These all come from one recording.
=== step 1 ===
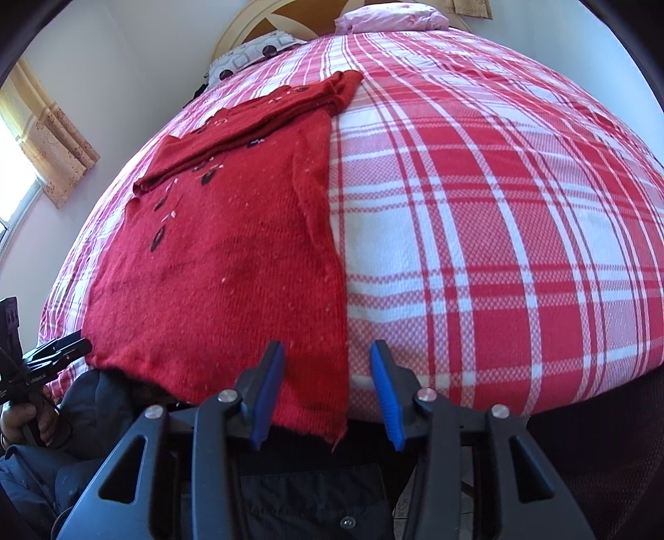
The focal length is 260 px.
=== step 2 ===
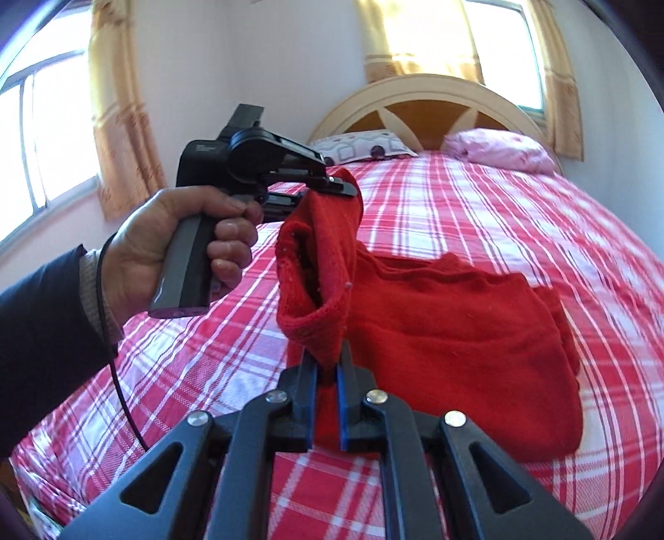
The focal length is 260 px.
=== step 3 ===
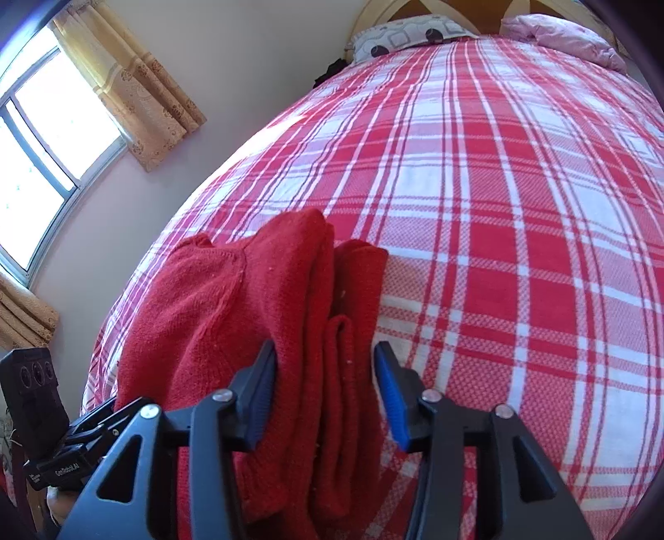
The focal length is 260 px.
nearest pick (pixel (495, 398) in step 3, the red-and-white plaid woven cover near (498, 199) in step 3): pixel (495, 398) in step 3
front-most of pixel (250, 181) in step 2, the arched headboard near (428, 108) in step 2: pixel (250, 181) in step 2
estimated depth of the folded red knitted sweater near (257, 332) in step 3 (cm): 12
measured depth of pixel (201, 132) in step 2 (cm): 136
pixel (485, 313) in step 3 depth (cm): 11
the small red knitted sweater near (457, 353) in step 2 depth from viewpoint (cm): 19
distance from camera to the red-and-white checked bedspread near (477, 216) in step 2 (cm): 43
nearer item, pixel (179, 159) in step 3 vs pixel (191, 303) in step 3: pixel (191, 303) in step 3
